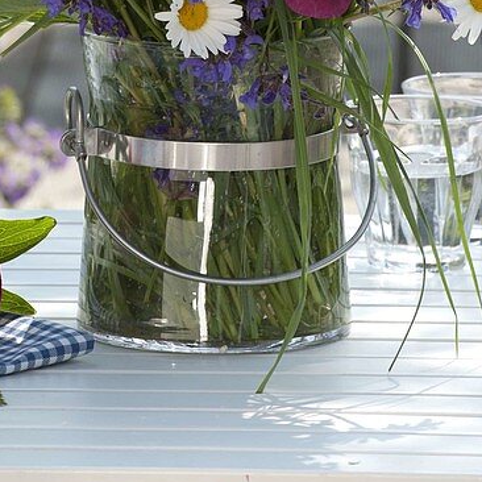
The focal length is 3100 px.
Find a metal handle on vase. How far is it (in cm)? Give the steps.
Location: (203, 162)
Endpoints: (61, 148), (372, 214)
Apparent size = √((372 − 61)² + (214 − 148)²) = 318 px
True size ≈ 16.1 cm
Distance from the camera = focal length × true size / apparent size = 3100 × 16.1 / 318 = 156.9 cm
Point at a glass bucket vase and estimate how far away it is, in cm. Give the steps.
Location: (208, 202)
Endpoints: (153, 42), (257, 349)
Apparent size = √((257 − 153)² + (349 − 42)²) = 324 px
True size ≈ 16.5 cm
Distance from the camera = focal length × true size / apparent size = 3100 × 16.5 / 324 = 157.9 cm
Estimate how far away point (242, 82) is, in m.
1.559
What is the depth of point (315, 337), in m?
1.612
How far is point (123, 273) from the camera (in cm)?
159.8
